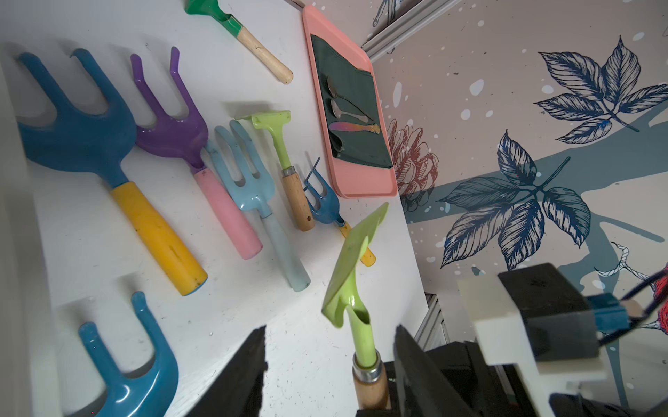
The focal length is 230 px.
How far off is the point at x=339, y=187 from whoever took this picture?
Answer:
Close to 43.5 cm.
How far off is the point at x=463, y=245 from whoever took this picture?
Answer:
Close to 65.5 cm.
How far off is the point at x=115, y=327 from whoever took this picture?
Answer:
Close to 18.1 cm.
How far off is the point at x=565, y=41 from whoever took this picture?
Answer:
Close to 47.5 cm.
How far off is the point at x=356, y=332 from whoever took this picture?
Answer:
Close to 13.6 cm.
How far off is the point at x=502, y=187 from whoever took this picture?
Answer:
Close to 57.9 cm.
